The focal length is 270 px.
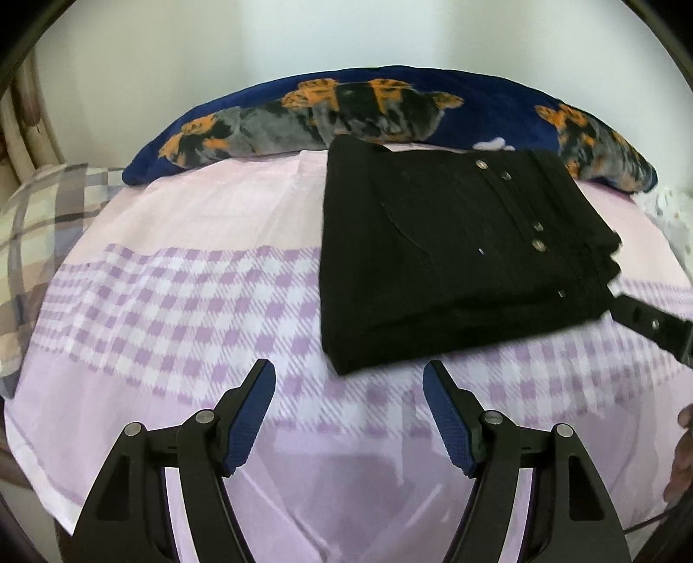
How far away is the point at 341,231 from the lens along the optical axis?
179 mm

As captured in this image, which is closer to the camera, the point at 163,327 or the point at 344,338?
the point at 344,338

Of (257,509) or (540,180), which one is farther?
(540,180)

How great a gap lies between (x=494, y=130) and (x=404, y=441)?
0.392 metres

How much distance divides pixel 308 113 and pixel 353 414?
0.339 m

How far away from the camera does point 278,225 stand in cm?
23.6

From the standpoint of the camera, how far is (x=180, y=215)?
0.838ft

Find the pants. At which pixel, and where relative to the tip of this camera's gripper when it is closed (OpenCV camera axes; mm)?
(454, 256), offset (77, -61, 48)

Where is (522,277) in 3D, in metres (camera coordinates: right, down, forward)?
(0.116, -0.010, 0.150)

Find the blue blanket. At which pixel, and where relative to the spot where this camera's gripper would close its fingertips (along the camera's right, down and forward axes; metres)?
(390, 108), offset (0.054, -0.270, 0.150)

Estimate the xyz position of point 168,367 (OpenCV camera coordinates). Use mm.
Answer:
(-128, 54, 155)

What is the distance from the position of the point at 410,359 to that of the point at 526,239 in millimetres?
138

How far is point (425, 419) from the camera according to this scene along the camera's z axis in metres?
0.136

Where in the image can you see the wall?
(173,43)

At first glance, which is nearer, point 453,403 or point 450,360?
point 453,403

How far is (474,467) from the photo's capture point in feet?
0.191

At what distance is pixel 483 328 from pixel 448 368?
3.3 cm

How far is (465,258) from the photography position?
17.6cm

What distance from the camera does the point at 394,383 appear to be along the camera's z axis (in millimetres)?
150

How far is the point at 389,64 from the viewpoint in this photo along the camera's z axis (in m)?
0.330
